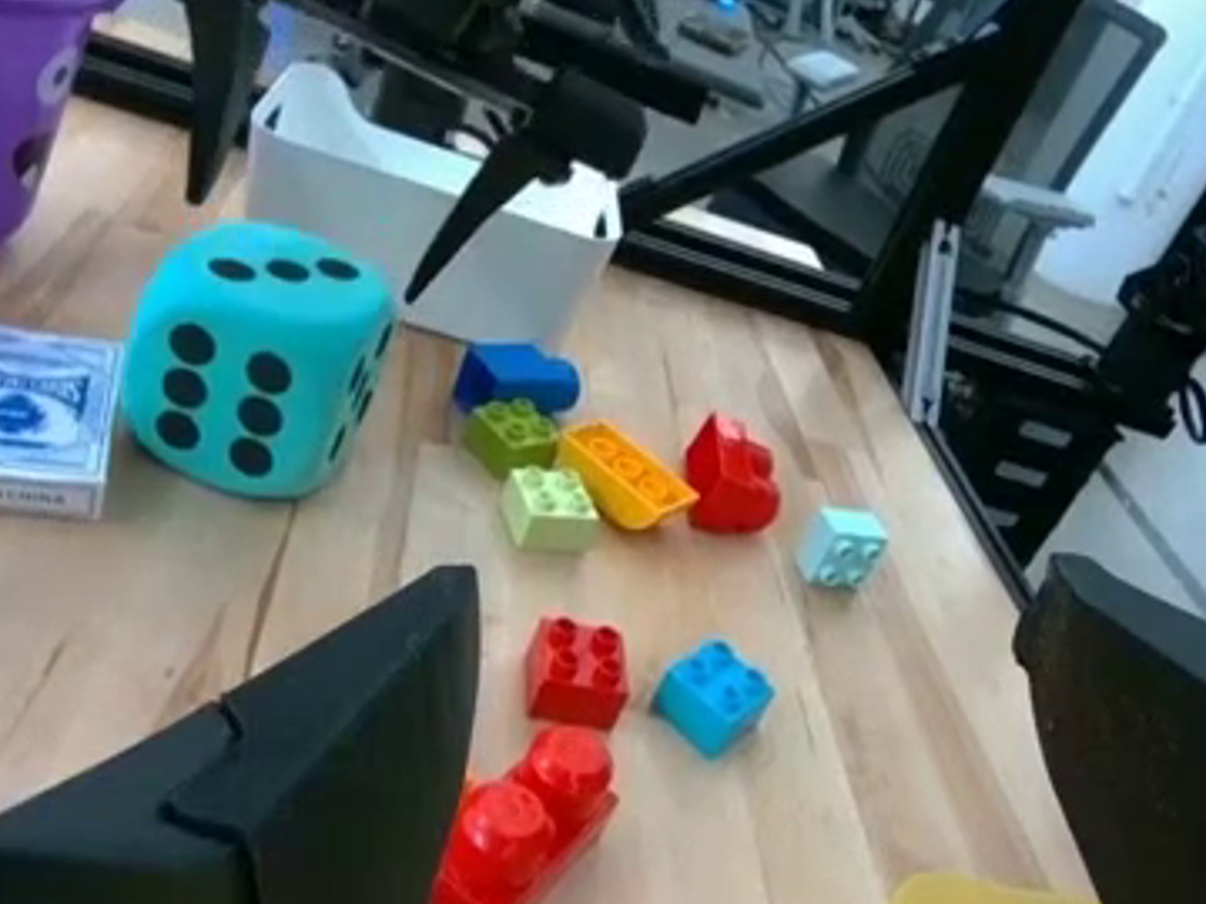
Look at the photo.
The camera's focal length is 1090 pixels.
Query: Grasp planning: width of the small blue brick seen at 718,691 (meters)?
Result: Looks like 0.03 meters.
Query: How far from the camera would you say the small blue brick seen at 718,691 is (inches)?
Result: Maybe 16 inches.
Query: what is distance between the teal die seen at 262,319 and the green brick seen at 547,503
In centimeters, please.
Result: Around 14 centimeters.
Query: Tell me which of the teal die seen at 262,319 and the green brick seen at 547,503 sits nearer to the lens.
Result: Closer: the teal die
